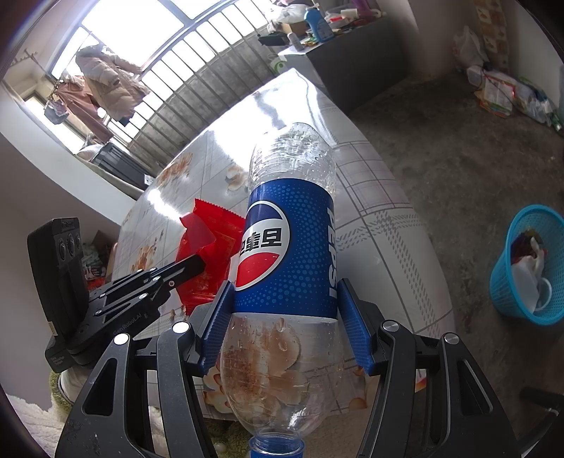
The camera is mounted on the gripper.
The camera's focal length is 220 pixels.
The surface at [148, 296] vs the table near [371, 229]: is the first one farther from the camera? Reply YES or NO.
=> NO
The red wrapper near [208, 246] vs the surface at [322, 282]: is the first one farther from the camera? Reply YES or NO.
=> YES
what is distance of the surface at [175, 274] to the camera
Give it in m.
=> 0.160 m
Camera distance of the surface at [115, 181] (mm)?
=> 1103 mm
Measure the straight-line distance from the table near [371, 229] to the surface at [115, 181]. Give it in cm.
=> 162.6 cm
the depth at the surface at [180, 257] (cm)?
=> 18.0 cm
